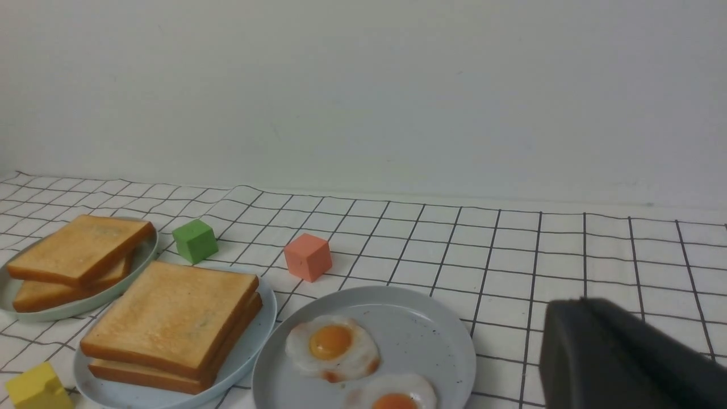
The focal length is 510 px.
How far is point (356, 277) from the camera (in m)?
0.555
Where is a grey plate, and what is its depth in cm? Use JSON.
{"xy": [420, 334], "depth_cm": 47.1}
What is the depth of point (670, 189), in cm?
57.9
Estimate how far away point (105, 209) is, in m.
0.753
